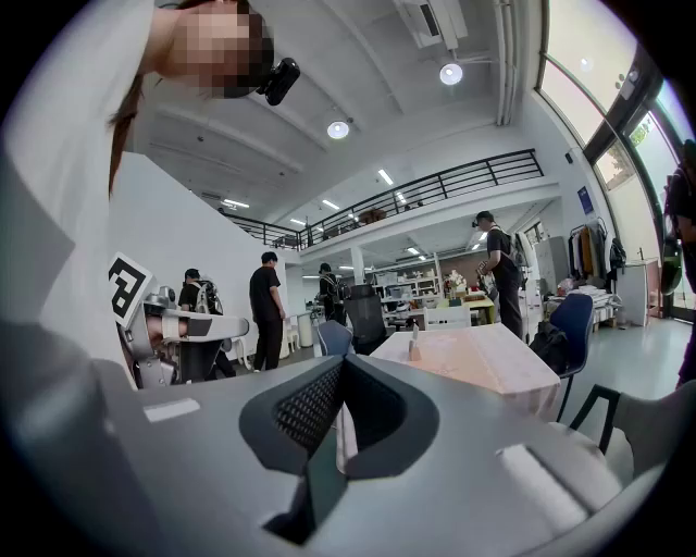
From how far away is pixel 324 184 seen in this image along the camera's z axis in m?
5.756

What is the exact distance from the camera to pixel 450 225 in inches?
153.26

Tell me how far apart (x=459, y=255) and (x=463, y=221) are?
3354 mm

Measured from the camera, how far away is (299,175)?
5.842 metres

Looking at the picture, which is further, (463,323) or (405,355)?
(463,323)

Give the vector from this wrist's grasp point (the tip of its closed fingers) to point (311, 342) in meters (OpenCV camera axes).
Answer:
(-0.819, 1.500, 3.478)

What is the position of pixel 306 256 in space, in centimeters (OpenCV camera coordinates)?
(-147.1, -67.1, 573.1)

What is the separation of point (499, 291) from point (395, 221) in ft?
9.502

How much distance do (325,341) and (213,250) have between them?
8.214ft

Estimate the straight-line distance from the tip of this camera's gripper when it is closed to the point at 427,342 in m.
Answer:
0.884

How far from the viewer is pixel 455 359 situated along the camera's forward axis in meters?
0.542

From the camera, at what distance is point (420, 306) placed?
432.9 centimetres

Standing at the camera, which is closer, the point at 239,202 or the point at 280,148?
the point at 280,148

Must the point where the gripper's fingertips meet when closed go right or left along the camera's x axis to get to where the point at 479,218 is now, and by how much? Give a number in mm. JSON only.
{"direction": "right", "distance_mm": 1666}

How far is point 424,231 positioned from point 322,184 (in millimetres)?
4126

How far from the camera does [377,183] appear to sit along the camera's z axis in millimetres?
6219

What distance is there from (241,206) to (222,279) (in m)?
5.966

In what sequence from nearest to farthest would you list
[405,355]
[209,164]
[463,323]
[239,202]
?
[405,355] < [463,323] < [209,164] < [239,202]

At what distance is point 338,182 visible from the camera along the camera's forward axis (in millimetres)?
5525

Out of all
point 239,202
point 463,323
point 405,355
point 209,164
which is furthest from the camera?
point 239,202

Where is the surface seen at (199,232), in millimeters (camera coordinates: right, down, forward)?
(-2456, -710, 2134)

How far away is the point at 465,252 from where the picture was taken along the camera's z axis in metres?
6.140

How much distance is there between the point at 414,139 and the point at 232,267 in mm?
5742

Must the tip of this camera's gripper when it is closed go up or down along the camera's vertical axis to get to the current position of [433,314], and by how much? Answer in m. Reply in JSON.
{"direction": "down", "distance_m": 0.270}

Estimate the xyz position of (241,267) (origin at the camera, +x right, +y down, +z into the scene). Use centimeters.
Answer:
(-196.5, -14.7, 275.4)

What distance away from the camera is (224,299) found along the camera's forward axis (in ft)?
7.624
